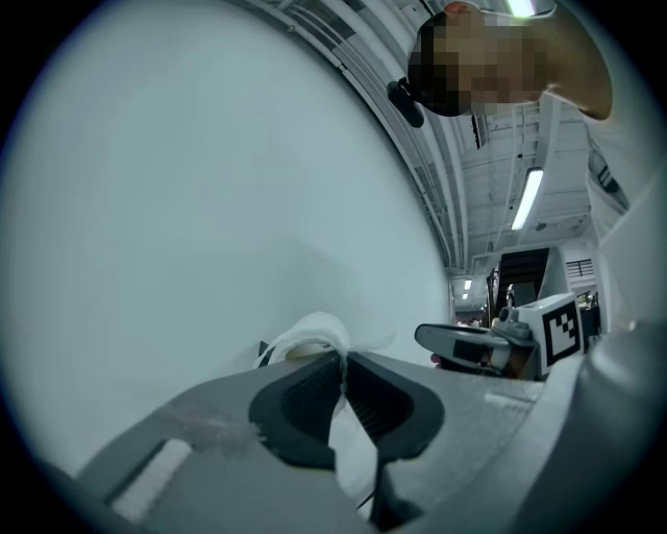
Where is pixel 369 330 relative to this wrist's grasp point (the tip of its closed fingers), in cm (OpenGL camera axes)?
(11.5, -16.5, -42.6)

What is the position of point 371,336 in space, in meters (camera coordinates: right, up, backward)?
(0.133, -0.245, -0.542)

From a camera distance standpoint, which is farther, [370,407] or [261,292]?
[261,292]

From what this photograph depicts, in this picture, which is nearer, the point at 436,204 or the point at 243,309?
the point at 243,309

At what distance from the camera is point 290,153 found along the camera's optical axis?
0.363 m

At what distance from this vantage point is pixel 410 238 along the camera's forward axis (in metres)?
1.092

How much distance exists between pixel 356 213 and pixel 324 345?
551 mm

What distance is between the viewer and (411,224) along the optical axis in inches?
46.14

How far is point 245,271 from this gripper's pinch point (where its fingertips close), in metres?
0.225

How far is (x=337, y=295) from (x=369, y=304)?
0.592 feet

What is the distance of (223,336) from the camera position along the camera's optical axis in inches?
8.28

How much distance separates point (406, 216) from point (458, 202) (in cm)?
138.2

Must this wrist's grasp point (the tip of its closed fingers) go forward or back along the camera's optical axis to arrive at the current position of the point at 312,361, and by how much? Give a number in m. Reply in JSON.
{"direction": "back", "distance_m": 0.028}

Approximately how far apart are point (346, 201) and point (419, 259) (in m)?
0.987

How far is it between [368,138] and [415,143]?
0.610m

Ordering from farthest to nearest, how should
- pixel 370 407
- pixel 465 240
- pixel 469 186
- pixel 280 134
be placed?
pixel 465 240 → pixel 469 186 → pixel 280 134 → pixel 370 407

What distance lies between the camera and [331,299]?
411 millimetres

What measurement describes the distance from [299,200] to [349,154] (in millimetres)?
460

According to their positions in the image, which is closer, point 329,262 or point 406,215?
point 329,262

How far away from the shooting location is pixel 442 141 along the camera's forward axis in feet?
3.591

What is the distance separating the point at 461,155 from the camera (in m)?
1.290

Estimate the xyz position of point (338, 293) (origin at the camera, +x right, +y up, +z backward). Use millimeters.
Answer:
(9, -68, -433)

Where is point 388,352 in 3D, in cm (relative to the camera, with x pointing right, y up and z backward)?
(23.9, -37.4, -64.4)

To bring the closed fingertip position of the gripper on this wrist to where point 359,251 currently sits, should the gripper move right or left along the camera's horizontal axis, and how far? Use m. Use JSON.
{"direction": "right", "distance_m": 0.076}

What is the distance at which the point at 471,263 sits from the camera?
298.2 centimetres

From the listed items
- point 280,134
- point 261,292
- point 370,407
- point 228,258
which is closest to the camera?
point 370,407

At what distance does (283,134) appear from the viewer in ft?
1.153
